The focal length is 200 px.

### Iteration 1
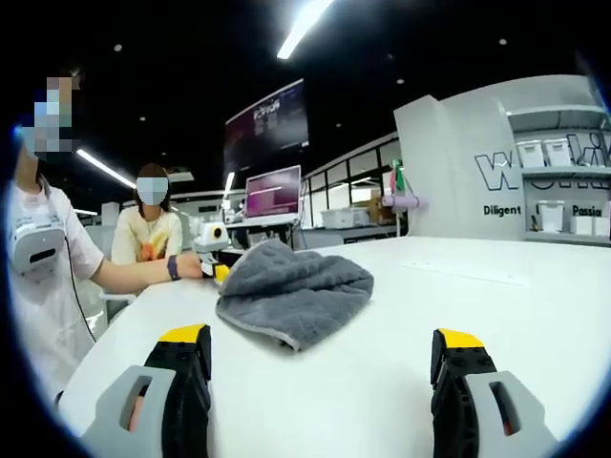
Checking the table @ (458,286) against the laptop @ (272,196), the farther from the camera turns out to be the laptop.
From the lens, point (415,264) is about 0.446 metres away.

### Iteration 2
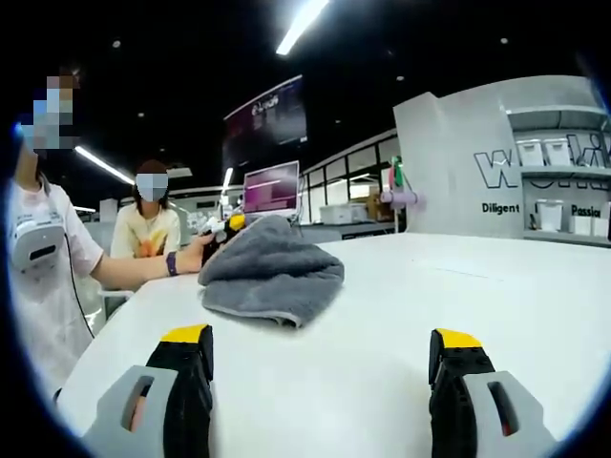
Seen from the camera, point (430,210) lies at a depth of 2.418 metres.
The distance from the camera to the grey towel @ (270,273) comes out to 0.284 metres.

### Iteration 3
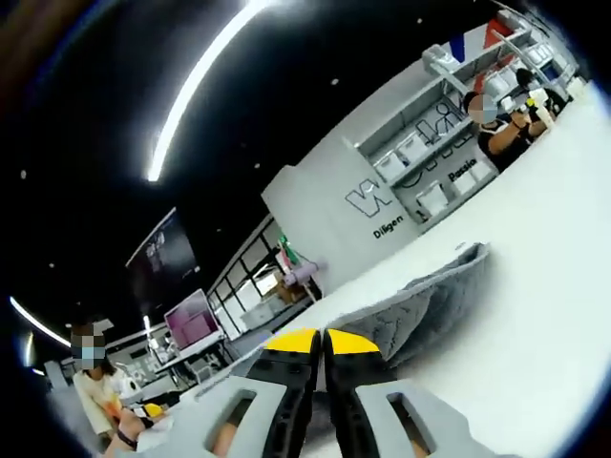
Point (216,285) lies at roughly 5.558 metres from the camera.
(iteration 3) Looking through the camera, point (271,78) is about 1.617 metres away.
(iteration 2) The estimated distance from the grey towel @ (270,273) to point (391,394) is 0.227 metres.
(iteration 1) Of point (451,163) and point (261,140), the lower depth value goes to point (261,140).
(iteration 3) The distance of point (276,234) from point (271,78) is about 3.047 metres.
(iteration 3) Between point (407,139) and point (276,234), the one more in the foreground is point (407,139).
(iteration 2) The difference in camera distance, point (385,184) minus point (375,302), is 3.667 metres.
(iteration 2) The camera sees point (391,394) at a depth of 0.096 metres.
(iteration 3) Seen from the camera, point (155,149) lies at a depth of 1.256 metres.
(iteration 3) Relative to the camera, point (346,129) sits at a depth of 2.697 metres.
